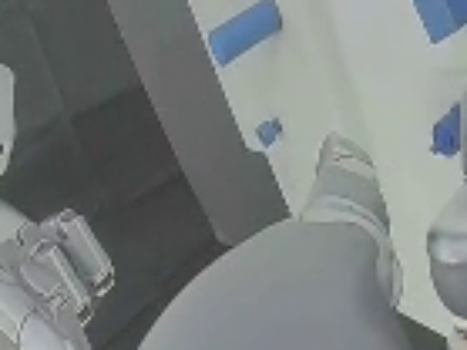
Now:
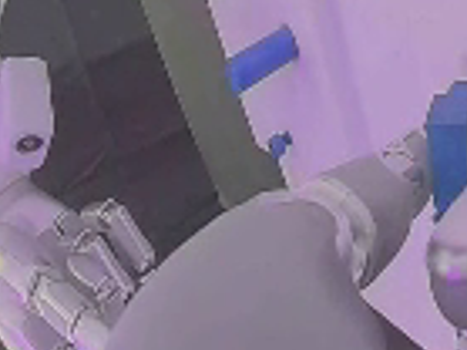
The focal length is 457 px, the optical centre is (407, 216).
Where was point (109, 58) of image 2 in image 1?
[96, 110]
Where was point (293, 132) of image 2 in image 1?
[282, 117]
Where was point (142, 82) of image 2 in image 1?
[131, 132]
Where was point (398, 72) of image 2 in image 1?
[383, 8]
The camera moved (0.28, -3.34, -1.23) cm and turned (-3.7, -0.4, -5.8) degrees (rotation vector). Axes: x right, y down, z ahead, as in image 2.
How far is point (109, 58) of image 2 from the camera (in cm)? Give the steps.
In image 1: (96, 110)
Lens distortion: too large to triangulate
Estimated depth ≈ 94.2 cm
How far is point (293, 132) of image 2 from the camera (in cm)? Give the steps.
In image 1: (282, 117)
Lens distortion: too large to triangulate
Estimated depth ≈ 29.3 cm
